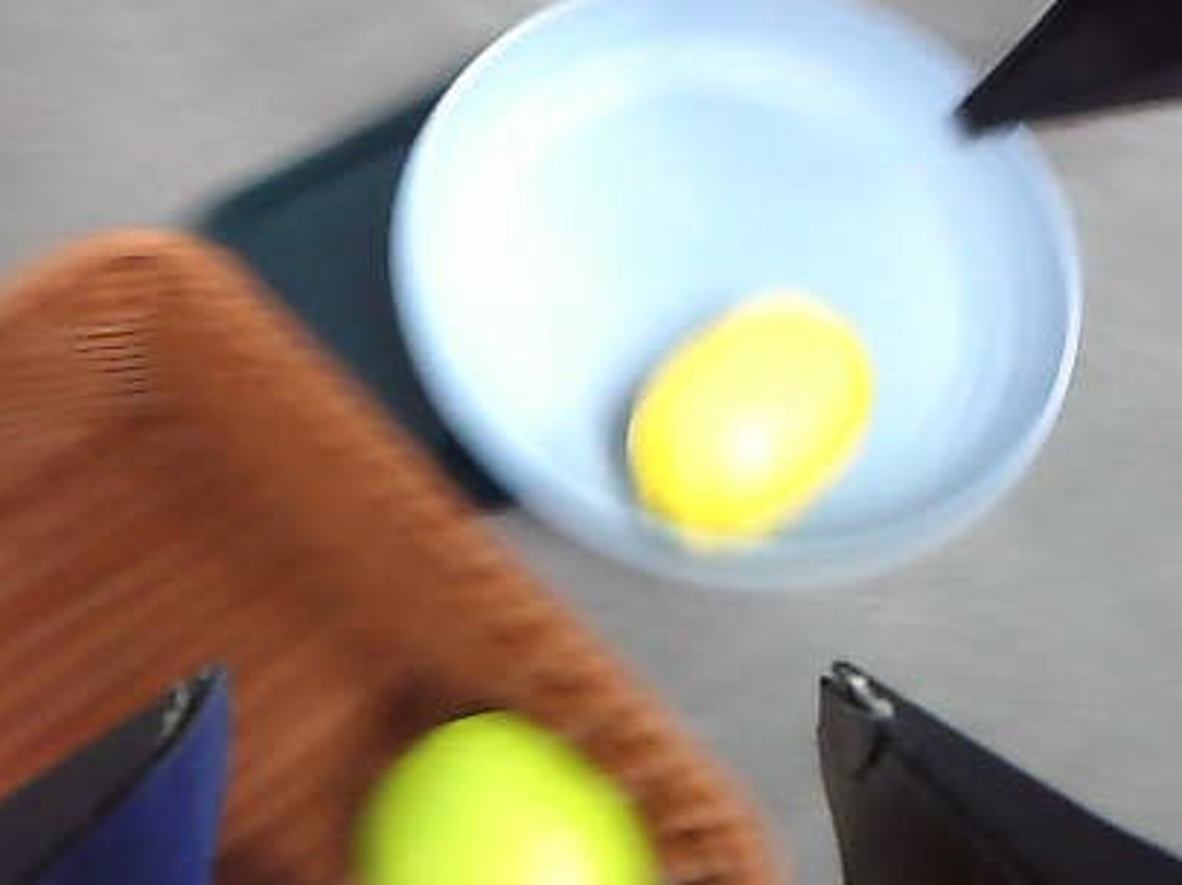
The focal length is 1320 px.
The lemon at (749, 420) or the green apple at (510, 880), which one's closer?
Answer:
The green apple.
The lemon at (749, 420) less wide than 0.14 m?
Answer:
Yes.
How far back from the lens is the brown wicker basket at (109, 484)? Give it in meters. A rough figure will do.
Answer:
About 0.44 m.
